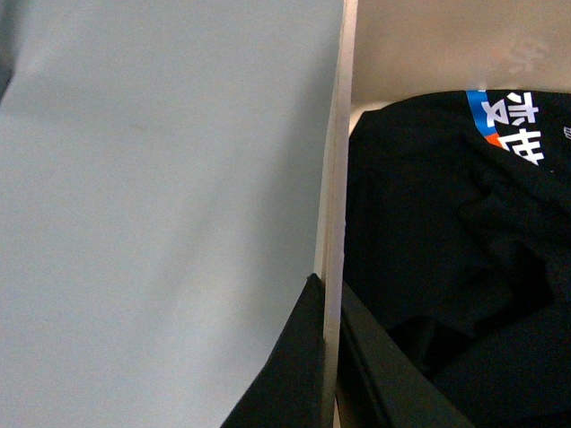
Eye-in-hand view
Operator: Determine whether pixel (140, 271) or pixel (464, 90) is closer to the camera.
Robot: pixel (464, 90)
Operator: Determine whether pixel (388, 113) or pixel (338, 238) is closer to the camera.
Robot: pixel (338, 238)
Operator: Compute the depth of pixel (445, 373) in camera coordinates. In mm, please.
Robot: 217 millimetres
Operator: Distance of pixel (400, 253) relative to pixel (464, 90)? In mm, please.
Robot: 128 millimetres
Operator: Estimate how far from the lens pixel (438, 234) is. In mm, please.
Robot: 246 millimetres
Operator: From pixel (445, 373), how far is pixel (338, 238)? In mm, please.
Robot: 186 millimetres
